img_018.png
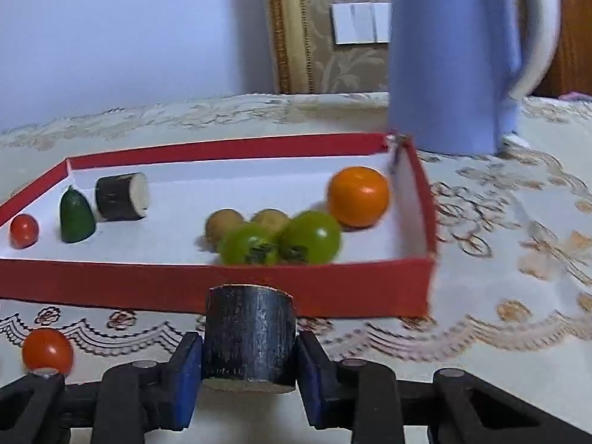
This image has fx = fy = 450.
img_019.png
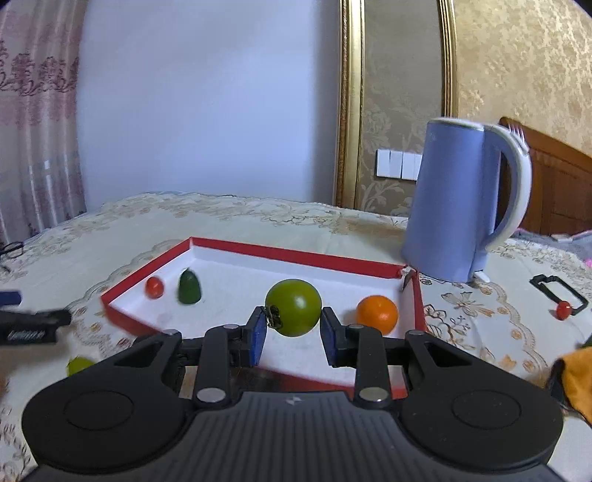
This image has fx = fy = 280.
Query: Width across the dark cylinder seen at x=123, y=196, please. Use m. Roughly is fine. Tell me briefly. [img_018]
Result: Maybe 0.04 m.
